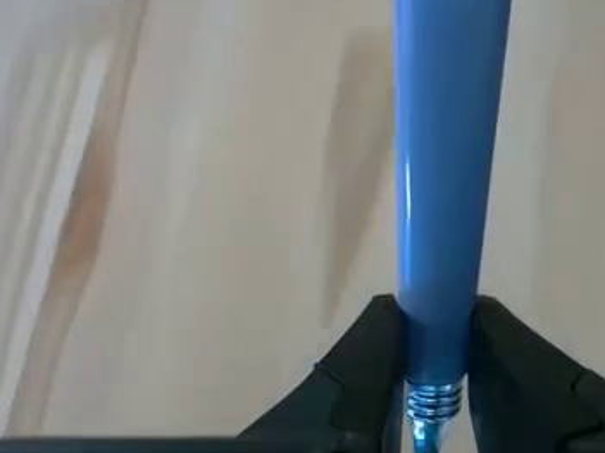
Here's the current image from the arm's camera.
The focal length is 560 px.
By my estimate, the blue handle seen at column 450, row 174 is 3.1 inches from the camera.
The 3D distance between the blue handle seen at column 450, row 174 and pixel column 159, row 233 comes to 6.5 inches.
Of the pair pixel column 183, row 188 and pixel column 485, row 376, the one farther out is pixel column 183, row 188.
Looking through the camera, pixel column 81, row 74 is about 9.7 inches away.
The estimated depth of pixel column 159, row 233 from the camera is 8.9 inches.
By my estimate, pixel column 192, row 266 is 8.7 inches from the camera.
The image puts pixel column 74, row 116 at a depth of 9.5 inches.
